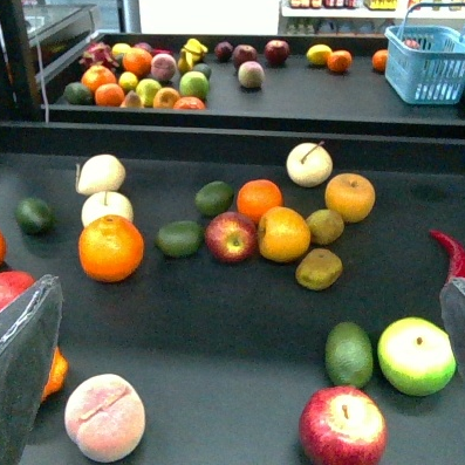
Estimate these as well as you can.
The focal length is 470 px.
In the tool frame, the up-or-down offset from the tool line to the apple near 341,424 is 345 millimetres down.
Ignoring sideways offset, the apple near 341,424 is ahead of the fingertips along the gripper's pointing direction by 195 millimetres.
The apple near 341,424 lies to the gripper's right.
